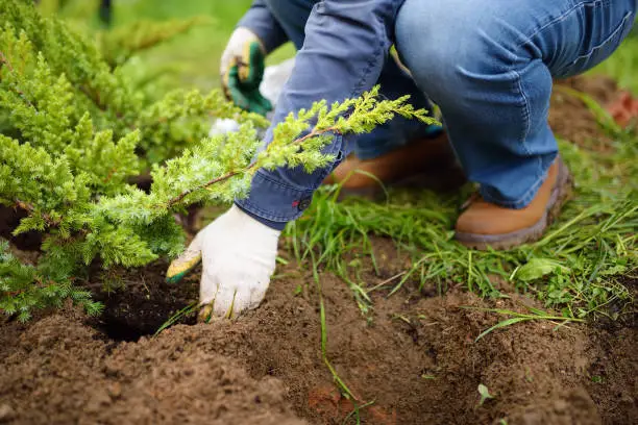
**What would you say the width of the white gardening glove at (x=229, y=264) is (m)?**
About 0.13 m.

**At what distance from the camera does the white gardening glove at (x=229, y=264) appear (m)?**
The depth is 1.15 m.

